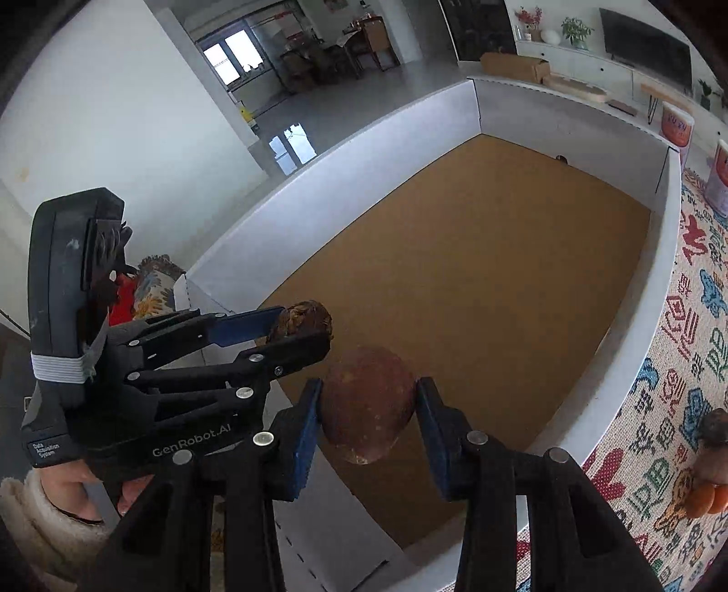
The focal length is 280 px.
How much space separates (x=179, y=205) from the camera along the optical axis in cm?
147.2

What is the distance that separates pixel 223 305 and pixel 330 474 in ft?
0.68

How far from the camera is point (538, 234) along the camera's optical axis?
23.3cm

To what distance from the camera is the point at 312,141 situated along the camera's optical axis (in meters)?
1.94

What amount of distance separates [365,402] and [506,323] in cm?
15.6

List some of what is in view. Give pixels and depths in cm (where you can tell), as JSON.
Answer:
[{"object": "patterned tablecloth", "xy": [683, 410]}, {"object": "fruit", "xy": [303, 318], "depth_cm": 16.2}, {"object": "box wall", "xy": [655, 328]}, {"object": "reddish-brown sweet potato", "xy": [369, 408], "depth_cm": 10.0}]

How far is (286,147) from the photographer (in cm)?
207.3

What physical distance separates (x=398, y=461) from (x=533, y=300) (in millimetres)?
167

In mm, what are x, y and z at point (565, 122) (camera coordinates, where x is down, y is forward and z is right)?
(-238, 221, 246)

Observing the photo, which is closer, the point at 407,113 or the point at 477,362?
the point at 477,362

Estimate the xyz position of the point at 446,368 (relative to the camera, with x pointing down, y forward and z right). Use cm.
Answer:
(4.2, 20.6, 6.0)

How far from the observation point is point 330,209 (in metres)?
0.30

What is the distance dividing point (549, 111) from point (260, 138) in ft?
10.89

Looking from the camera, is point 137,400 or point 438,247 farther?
point 438,247

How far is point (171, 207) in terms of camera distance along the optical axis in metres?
1.45

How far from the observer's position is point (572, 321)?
0.602 feet

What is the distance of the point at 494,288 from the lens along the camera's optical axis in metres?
0.22

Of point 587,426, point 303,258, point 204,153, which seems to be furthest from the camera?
point 204,153
